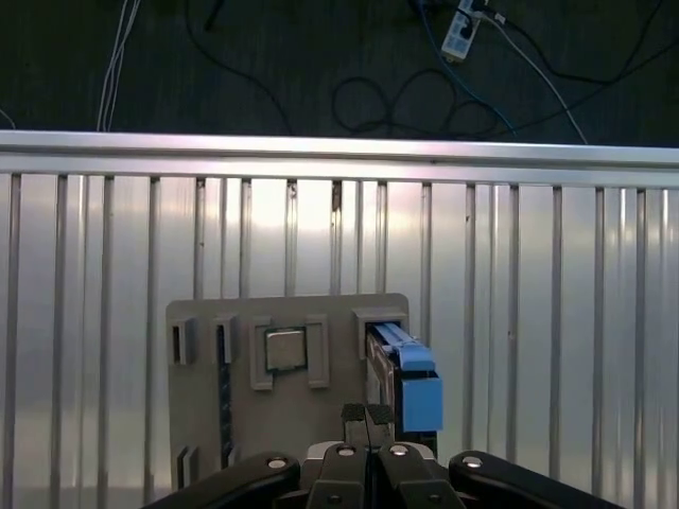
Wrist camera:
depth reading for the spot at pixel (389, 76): 48.0 in
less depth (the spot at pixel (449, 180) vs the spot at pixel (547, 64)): the spot at pixel (449, 180)
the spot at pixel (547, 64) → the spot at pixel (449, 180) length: 44.7 in
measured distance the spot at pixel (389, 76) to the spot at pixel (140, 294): 42.2 in
